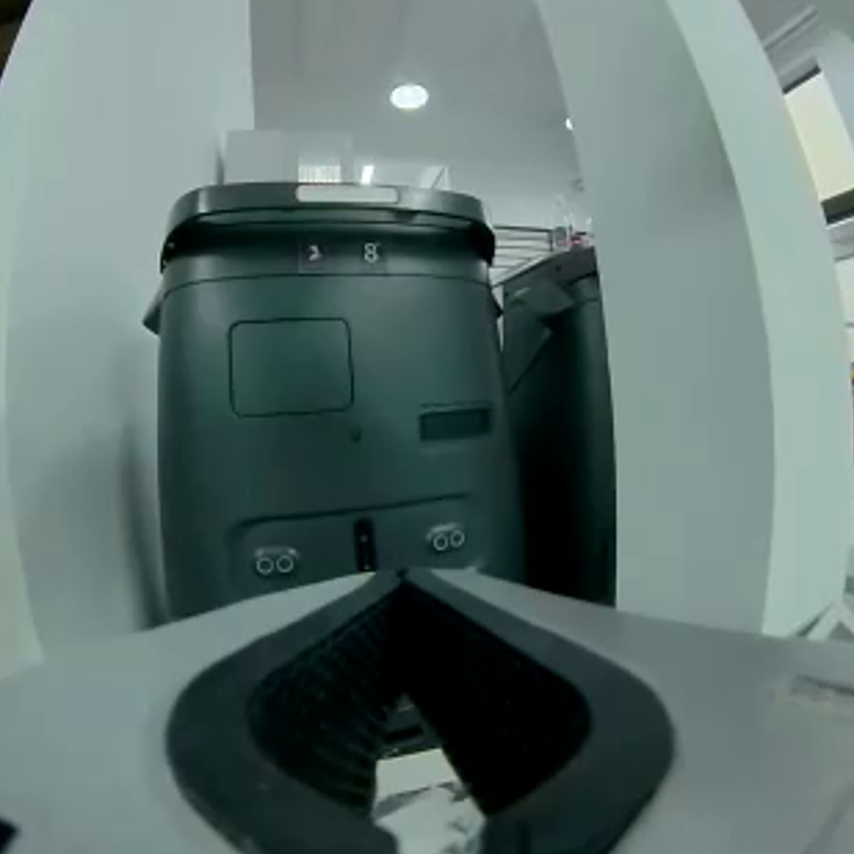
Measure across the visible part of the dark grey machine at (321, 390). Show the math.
Actual size ≈ 48.9 cm
Edges: (158, 405), (497, 374)
Size in pixels = √((497 - 158)² + (405 - 374)²) = 340 px
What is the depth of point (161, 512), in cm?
53.3
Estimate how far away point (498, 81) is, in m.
4.967
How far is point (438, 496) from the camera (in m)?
0.554
